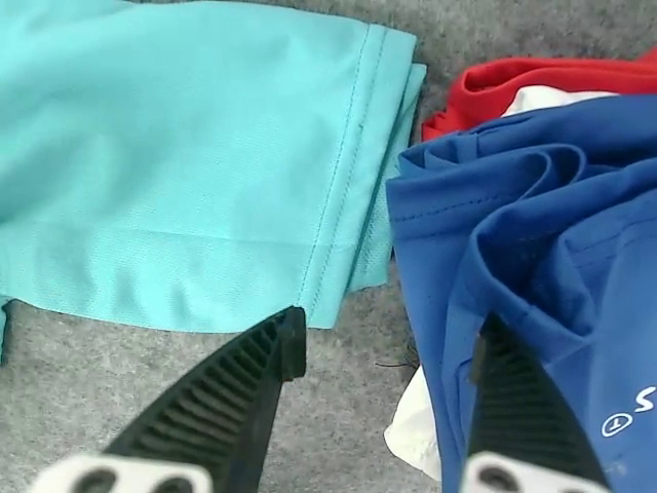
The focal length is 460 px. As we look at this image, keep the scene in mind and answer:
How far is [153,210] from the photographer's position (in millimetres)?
210

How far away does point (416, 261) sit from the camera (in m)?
0.137

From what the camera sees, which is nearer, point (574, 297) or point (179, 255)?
point (574, 297)

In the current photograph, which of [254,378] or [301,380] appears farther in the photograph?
[301,380]

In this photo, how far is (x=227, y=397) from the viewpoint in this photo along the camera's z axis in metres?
0.091

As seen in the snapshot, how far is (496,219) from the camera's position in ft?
0.380

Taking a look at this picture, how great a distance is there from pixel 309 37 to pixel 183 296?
13.2 cm

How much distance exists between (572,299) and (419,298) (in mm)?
42

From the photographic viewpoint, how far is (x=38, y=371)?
24.2 centimetres

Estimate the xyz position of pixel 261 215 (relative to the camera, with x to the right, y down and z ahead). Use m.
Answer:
(-0.035, -0.014, 0.211)

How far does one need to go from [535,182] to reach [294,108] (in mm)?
107

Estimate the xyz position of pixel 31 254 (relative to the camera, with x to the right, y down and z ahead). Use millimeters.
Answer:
(-143, 3, 217)

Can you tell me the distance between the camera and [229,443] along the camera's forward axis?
8.2 cm

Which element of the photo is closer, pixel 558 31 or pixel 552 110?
pixel 552 110

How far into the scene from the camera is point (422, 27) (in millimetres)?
184

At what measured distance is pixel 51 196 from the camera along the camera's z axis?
207 mm

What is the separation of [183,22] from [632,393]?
0.212 meters
